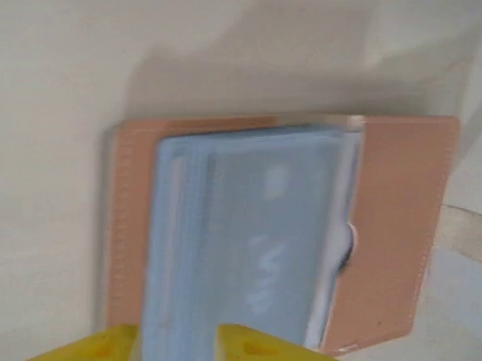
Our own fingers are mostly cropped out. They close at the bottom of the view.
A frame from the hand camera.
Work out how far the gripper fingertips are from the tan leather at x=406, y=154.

14.2 centimetres from the fingertips.

